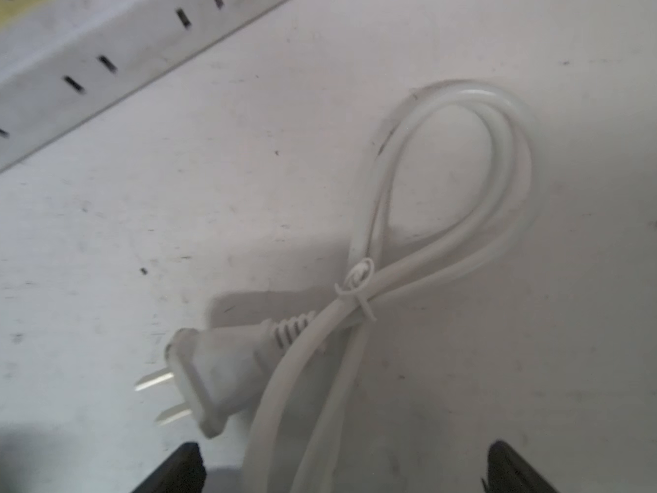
Question: Turn this picture through a full turn: is the power strip at (x=24, y=79) then on the left or right of it?
Answer: left

Question: Which direction in the camera image, left or right, would you advise sending the gripper so it ends up nearer the power strip at (x=24, y=79)?
Answer: left

